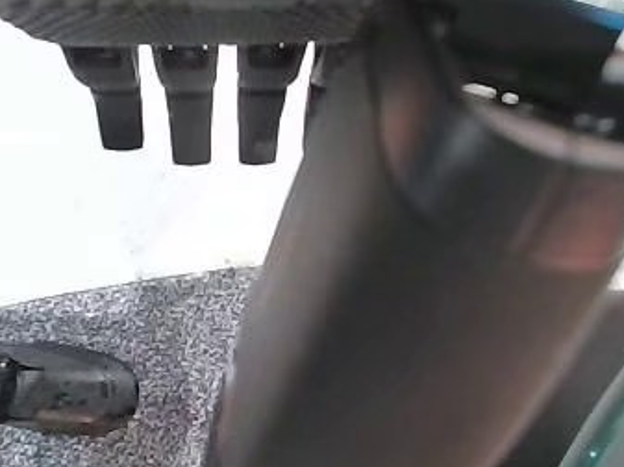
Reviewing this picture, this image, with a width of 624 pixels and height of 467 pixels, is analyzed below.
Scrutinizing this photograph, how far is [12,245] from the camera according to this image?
0.487m

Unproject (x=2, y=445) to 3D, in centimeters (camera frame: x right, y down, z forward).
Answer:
(-26.2, 18.0, 46.1)

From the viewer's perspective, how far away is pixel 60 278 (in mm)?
499

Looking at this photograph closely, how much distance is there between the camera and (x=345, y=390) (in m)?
0.064

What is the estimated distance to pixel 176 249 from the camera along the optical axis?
0.541 m

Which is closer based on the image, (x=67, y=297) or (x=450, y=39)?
(x=450, y=39)

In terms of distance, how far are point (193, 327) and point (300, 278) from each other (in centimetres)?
48.9

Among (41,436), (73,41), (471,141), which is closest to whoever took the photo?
(471,141)

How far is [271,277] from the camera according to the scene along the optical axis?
0.069 metres

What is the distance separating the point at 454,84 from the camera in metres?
0.051

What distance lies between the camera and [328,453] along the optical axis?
0.233 feet

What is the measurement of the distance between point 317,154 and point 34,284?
50.1 cm

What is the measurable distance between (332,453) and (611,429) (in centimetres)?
17.5

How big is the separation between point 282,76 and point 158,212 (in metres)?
0.411

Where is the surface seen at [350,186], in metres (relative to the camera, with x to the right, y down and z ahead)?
(0.004, -0.005, 0.057)

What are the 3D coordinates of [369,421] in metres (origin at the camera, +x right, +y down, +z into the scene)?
(0.006, 0.021, 0.067)

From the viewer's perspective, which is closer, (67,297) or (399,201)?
(399,201)

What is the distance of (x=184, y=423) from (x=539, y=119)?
0.517 metres

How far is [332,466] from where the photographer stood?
0.073 m

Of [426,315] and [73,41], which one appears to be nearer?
[426,315]

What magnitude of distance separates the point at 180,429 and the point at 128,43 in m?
0.486

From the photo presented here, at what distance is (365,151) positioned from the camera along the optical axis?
55 millimetres

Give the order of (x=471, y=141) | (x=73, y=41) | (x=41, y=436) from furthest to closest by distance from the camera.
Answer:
1. (x=41, y=436)
2. (x=73, y=41)
3. (x=471, y=141)
